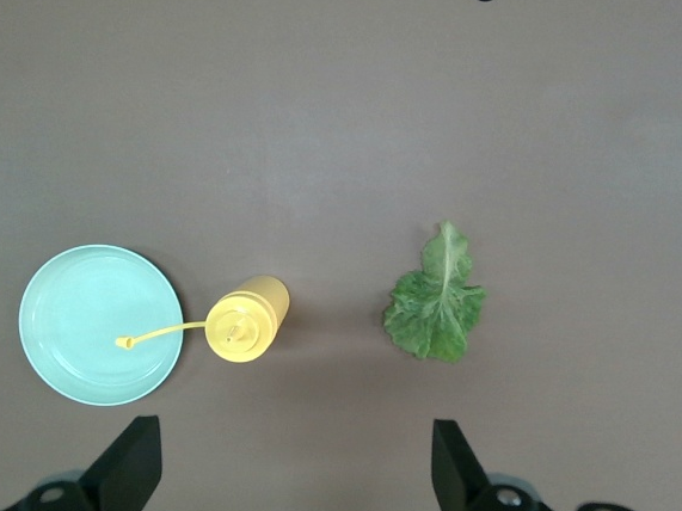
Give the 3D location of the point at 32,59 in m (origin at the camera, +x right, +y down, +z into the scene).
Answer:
(-0.373, -0.238, 0.550)

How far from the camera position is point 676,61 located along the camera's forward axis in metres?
0.571

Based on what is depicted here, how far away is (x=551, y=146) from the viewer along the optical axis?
22.59 inches

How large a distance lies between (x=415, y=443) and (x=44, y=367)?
474 mm

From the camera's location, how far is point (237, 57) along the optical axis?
55.7 centimetres

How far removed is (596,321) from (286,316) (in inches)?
15.53

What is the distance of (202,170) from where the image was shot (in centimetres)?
56.4

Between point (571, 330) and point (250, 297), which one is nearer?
point (250, 297)

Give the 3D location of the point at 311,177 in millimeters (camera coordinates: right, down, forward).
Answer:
(-37, -96, 568)

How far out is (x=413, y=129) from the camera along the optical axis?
0.568 metres

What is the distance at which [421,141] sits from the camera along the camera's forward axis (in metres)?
0.569

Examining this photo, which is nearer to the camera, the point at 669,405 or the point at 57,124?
the point at 57,124

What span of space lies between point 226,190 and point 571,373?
495 mm

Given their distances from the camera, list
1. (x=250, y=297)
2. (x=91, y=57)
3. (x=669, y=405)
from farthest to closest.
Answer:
(x=669, y=405) > (x=91, y=57) > (x=250, y=297)

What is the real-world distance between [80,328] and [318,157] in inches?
14.36

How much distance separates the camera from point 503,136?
57.2 centimetres

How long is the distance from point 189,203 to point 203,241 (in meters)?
0.050

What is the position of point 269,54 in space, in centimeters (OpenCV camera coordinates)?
(-8.7, -24.3, 55.8)

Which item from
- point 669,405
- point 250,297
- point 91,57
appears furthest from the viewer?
point 669,405

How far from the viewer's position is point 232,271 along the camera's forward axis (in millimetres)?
573

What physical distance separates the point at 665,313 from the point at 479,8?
447 mm

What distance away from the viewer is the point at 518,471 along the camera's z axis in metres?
0.599
